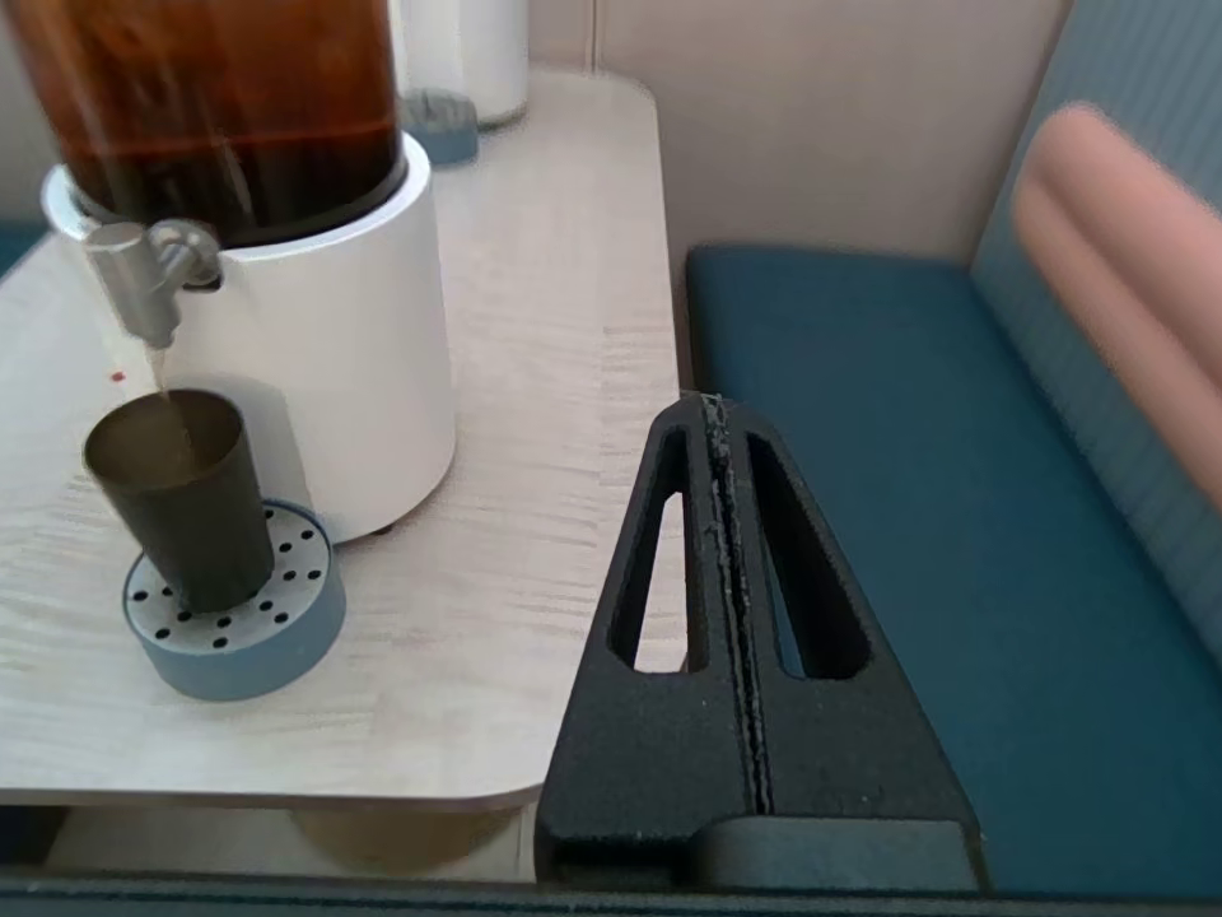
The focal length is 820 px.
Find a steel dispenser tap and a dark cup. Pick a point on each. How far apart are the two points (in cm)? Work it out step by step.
Steel dispenser tap: pixel (147, 273), depth ≈ 37.1 cm
Dark cup: pixel (178, 501), depth ≈ 41.1 cm
Difference in the image plane ≈ 10.7 cm
Depth difference = 41.1 - 37.1 = 4.0 cm
Straight-line distance = √(difference in the image plane² + depth difference²) = √(10.7² + 4.0²) = 11.4 cm
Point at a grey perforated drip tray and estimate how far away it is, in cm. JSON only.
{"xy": [236, 629], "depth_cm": 46.9}
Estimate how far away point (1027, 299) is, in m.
1.29
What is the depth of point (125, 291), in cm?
36.9
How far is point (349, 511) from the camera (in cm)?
55.5
